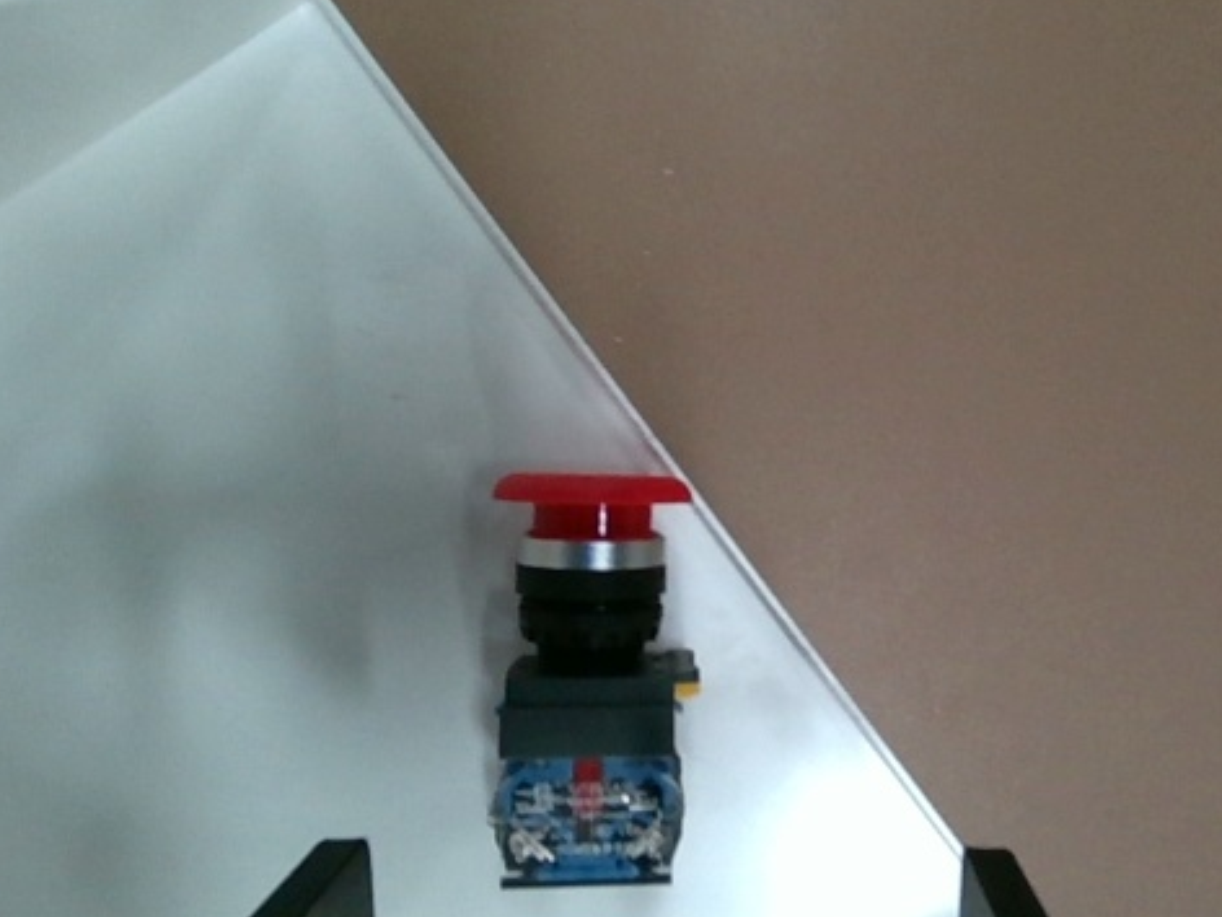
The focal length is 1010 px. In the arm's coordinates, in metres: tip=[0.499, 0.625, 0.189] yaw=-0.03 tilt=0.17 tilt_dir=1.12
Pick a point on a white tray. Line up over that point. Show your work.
White tray: at (236, 358)
Going straight down, the gripper lands at: (673, 821)
Error right in the picture ≈ -0.094 m
Error up in the picture ≈ 0.095 m
Picture right, in the arm's axes = (cos(yaw), sin(yaw)) = (cos(-0.03), sin(-0.03)) = (1.000, -0.030)
Picture up, in the arm's axes = (-sin(yaw), cos(yaw)) = (0.030, 1.000)
Move = error right * picture right + error up * picture up = -0.094 * (1.000, -0.030) + 0.095 * (0.030, 1.000) = (-0.091, 0.098) m
Target = tip + move = (0.499, 0.625) + (-0.091, 0.098) = (0.408, 0.723) m
Distance to move = sqrt((-0.091)^2 + 0.098^2) = 0.134 m
Lined up before the move (within 0.02 m)? 0.134 >= 0.02, so no
